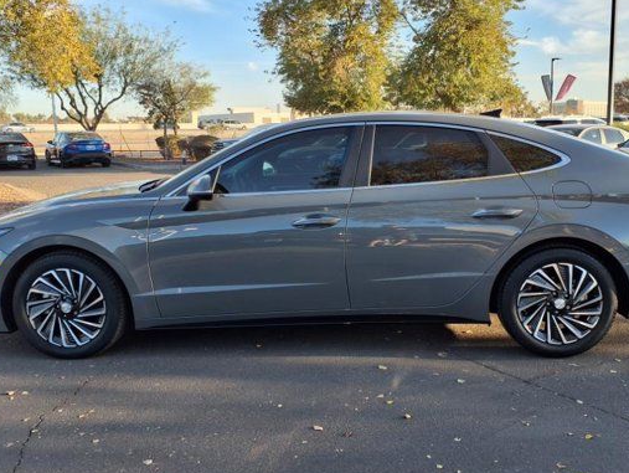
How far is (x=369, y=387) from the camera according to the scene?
12.8 ft

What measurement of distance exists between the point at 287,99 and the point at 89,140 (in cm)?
841

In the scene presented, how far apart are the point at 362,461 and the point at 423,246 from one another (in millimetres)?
1564

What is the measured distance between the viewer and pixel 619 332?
189 inches

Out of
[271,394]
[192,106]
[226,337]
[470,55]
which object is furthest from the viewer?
[192,106]

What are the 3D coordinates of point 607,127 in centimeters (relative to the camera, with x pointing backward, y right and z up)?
(-1642, 778, 290)

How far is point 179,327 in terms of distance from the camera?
14.6 ft

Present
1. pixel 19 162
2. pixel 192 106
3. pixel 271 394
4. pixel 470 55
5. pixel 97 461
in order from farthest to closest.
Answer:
pixel 192 106, pixel 19 162, pixel 470 55, pixel 271 394, pixel 97 461

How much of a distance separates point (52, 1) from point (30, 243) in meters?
11.8

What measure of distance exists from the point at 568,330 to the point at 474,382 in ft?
2.77

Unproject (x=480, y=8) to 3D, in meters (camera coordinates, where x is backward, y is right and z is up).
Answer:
(-20.42, 5.45, 7.49)

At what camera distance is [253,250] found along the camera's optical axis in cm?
422

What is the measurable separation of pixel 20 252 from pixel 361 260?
2309 mm

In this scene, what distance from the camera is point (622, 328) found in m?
4.88

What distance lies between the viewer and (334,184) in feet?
14.0

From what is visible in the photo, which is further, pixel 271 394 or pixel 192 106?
pixel 192 106

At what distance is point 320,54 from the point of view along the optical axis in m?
23.6

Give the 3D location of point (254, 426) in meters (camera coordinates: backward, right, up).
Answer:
(-3.48, -0.32, -1.03)

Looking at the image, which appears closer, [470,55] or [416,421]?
[416,421]

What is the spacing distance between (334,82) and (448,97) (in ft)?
14.3

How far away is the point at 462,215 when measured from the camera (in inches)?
163

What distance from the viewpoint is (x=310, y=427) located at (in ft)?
11.2

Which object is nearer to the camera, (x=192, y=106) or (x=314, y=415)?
(x=314, y=415)
